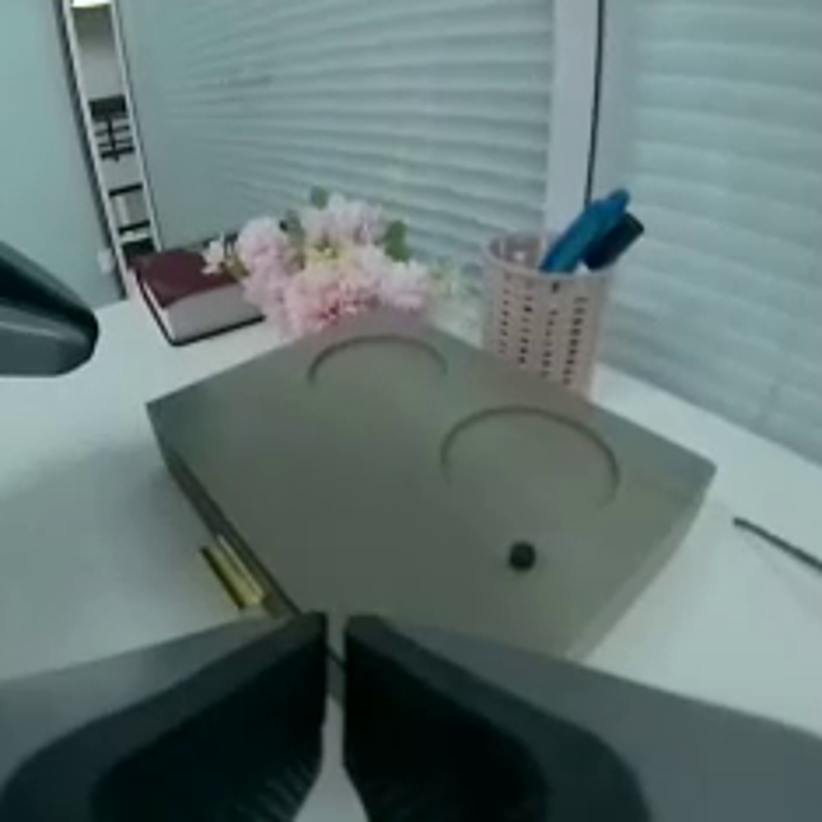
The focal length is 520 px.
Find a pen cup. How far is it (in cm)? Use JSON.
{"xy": [540, 320], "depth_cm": 30.8}
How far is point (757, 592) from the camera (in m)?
0.201
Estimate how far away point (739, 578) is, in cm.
21.0
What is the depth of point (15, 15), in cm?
156.2
